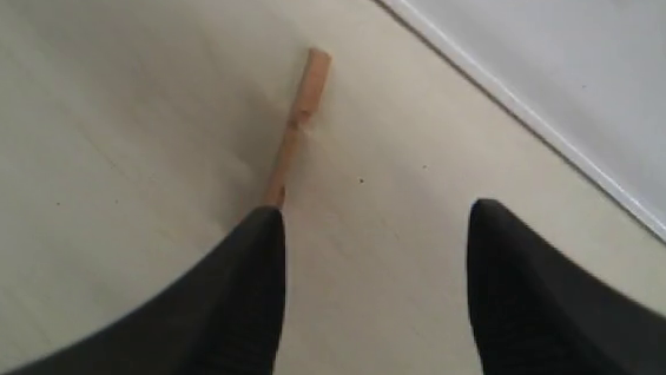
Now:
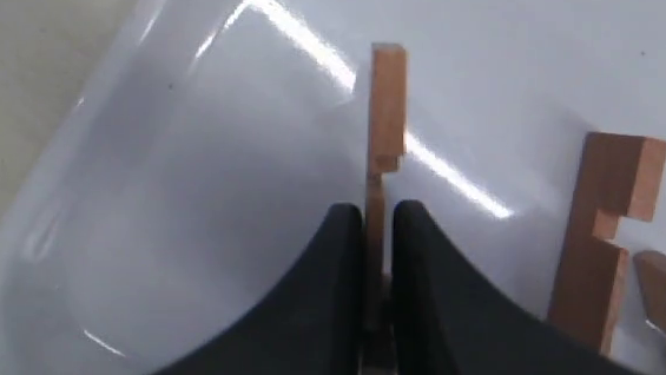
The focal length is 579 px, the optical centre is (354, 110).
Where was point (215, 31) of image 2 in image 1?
out of view
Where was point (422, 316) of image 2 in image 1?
on the gripper
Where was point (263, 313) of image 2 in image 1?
on the gripper
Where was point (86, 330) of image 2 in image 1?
out of view
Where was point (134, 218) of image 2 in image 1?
out of view
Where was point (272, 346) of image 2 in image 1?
on the gripper
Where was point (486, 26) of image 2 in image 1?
out of view
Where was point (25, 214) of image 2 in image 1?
out of view
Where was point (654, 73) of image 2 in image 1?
out of view
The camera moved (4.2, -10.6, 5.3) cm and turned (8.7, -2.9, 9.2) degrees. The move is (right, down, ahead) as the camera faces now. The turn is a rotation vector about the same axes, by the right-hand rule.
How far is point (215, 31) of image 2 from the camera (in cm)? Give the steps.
In image 1: out of view, so can't triangulate
Estimated depth ≈ 14.5 cm
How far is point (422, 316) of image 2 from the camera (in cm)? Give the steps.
In image 1: it moves with the camera, so can't triangulate
Estimated depth ≈ 7.8 cm
